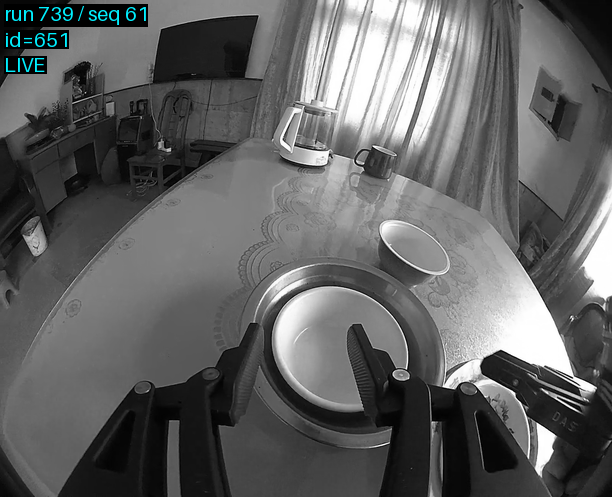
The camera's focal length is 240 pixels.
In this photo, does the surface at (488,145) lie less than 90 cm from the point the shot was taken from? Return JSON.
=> {"answer": false}
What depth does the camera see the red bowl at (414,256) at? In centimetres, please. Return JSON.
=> {"answer_cm": 34.7}
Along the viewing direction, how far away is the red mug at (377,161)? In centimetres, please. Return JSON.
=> {"answer_cm": 62.0}
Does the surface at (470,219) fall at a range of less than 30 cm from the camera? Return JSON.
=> {"answer": false}
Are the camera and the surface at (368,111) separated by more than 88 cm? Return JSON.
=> {"answer": true}
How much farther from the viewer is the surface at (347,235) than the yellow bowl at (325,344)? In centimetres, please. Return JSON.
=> {"answer_cm": 16.5}
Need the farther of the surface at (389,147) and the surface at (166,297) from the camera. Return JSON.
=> {"answer": "surface at (389,147)"}
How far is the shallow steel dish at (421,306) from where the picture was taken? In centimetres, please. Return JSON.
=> {"answer_cm": 21.5}
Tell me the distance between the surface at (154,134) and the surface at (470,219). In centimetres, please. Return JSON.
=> {"answer_cm": 251.5}
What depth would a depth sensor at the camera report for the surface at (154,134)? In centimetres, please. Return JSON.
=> {"answer_cm": 165.6}
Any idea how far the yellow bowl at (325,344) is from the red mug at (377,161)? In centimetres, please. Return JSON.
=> {"answer_cm": 59.2}
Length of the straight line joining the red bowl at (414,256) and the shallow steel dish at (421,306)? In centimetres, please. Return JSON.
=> {"answer_cm": 15.5}
